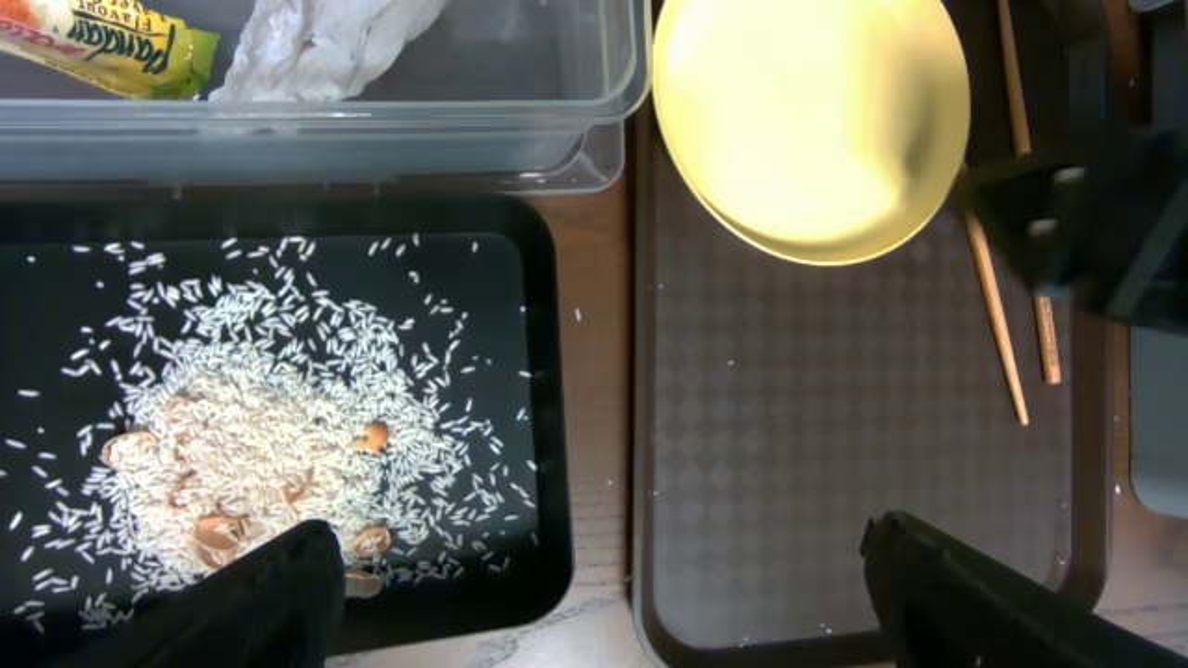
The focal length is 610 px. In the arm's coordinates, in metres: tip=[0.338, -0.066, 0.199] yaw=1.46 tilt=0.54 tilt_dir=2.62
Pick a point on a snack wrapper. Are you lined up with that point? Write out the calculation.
Snack wrapper: at (114, 43)
Spot straight below the gripper: (497, 418)
Error right in the picture ≈ -0.160 m
Error up in the picture ≈ 0.156 m
Picture right, in the arm's axes = (cos(yaw), sin(yaw)) = (cos(1.46), sin(1.46)) = (0.111, 0.994)
Picture up, in the arm's axes = (-sin(yaw), cos(yaw)) = (-0.994, 0.111)
Move = error right × picture right + error up × picture up = -0.160 × (0.111, 0.994) + 0.156 × (-0.994, 0.111) = (-0.173, -0.142) m
Target = tip + move = (0.338, -0.066) + (-0.173, -0.142) = (0.165, -0.208) m
Distance to move = √((-0.173)² + (-0.142)²) = 0.224 m
Lined up (within 0.02 m)? 0.224 ≥ 0.02, so no
